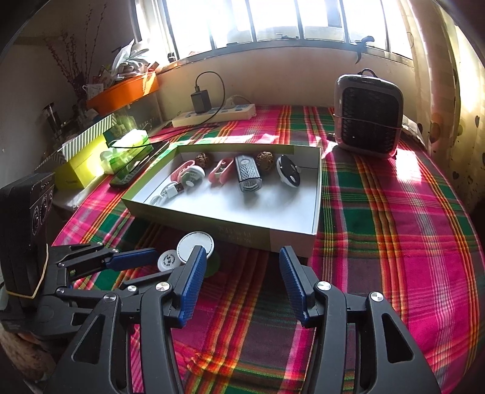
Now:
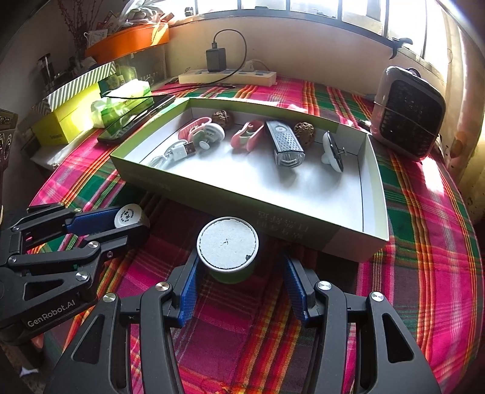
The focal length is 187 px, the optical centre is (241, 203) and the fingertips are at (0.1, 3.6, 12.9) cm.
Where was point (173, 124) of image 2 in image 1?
[167, 169]
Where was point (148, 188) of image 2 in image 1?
[151, 219]
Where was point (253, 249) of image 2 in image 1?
[209, 250]
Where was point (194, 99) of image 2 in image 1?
[181, 146]
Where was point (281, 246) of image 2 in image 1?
[241, 250]
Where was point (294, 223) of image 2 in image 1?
[242, 232]
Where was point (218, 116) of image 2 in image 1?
[198, 159]
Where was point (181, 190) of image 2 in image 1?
[174, 219]
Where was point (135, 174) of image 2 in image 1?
[142, 211]
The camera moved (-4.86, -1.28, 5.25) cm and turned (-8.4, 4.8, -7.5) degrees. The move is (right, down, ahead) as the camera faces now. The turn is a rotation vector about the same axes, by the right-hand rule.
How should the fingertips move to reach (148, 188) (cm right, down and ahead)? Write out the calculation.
Same point in image 1: (151, 219)
Lens distortion: too large to triangulate
Depth by eye: about 15.6 cm
Right of the camera: about -8.5 cm
Down from the camera: about -1.4 cm
From the fingertips = (right, down, depth) - fingertips = (-8.5, -1.4, 15.6) - (0.1, 3.6, 12.9) = (-8.6, -5.0, 2.7) cm
Would the fingertips close on that exact spot? no
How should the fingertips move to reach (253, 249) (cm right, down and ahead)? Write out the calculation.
Same point in image 1: (209, 250)
Lens distortion: small
Corrected for the turn = (209, 250) rotated by (8.4, -4.8, 7.5) degrees = (189, 217)
Shift in x = 189 - 253 = -64 px
Pixels from centre = 189 - 241 = -52 px
Depth = (focal length * move right - pixels from centre * move ahead) / shift = (187 * (-4.86) - (-52) * 5.25) / (-64) = (-908.82 - (-273)) / (-64) = -635.82 / (-64) = 9.9 cm
Right of the camera = (x - centre x) * depth / focal length = (253 - 241) * 9.9 / 187 = 0.6 cm
Down from the camera = (y - centre y) * depth / focal length = (249 - 203) * 9.9 / 187 = 2.4 cm
From the fingertips = (right, down, depth) - fingertips = (0.6, 2.4, 9.9) - (0.1, 3.6, 12.9) = (0.5, -1.2, -3.0) cm
Would the fingertips close on that exact spot? no
